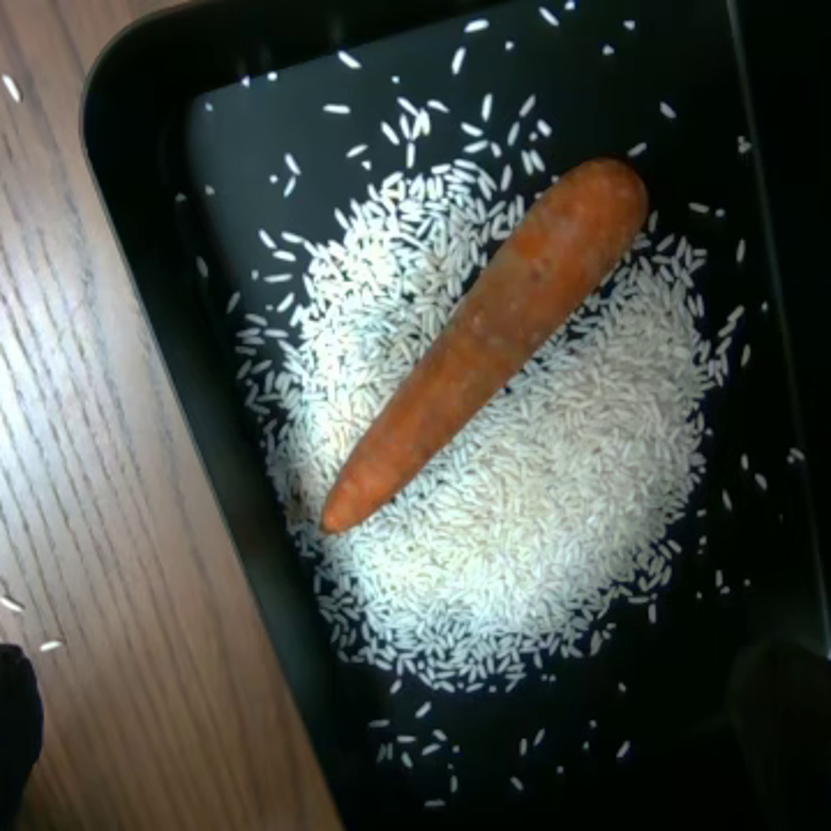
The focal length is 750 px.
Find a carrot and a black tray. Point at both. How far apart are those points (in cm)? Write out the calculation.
Carrot: at (564, 250), depth ≈ 19.4 cm
Black tray: at (758, 65), depth ≈ 21.0 cm
Gap in the image plane ≈ 8.1 cm
Depth gap = 21.0 − 19.4 = 1.6 cm
Distance = √(gap in the image plane² + depth gap²) = √(8.1² + 1.6²) = 8.3 cm
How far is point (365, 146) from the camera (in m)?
0.207
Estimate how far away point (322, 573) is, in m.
0.237
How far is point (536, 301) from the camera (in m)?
0.197
